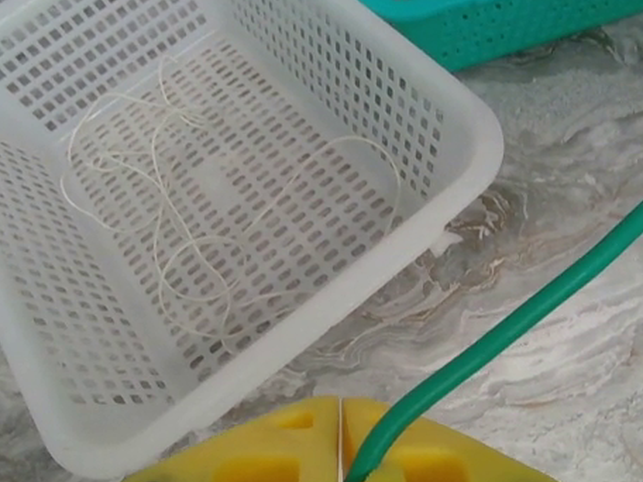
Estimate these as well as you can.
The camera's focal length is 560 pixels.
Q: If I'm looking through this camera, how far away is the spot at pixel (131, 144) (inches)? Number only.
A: 18
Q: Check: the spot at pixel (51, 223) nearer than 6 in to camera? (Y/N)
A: N.
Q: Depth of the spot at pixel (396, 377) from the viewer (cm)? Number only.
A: 33
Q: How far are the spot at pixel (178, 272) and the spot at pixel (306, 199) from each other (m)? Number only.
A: 0.10
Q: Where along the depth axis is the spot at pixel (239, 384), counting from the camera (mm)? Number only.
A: 245
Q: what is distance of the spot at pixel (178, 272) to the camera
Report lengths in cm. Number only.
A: 39
